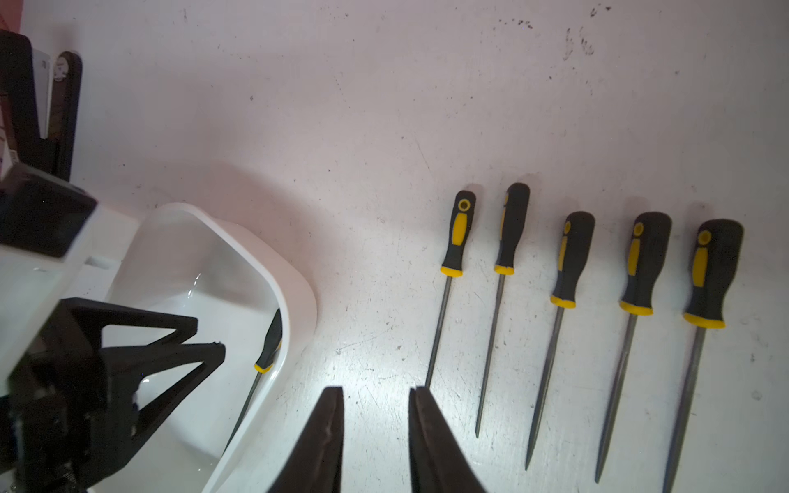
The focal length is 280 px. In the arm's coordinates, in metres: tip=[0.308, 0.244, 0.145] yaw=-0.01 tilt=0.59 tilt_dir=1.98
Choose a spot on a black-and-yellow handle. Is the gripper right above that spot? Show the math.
Black-and-yellow handle: at (653, 223)
Spot straight below the gripper: (426, 323)
Offset right in the picture ≈ 0.144 m
Offset up in the picture ≈ 0.069 m
Picture right, in the arm's axes = (cos(yaw), sin(yaw)) = (cos(-0.01), sin(-0.01)) = (1.000, -0.010)
Picture up, in the arm's axes = (-sin(yaw), cos(yaw)) = (0.010, 1.000)
Move = offset right × picture right + offset up × picture up = 0.144 × (1.000, -0.010) + 0.069 × (0.010, 1.000) = (0.145, 0.068) m
Target = tip + move = (0.308, 0.244) + (0.145, 0.068) = (0.453, 0.312) m
Distance to move = √(0.145² + 0.068²) = 0.160 m
Lined up (within 0.02 m)? 0.160 ≥ 0.02, so no
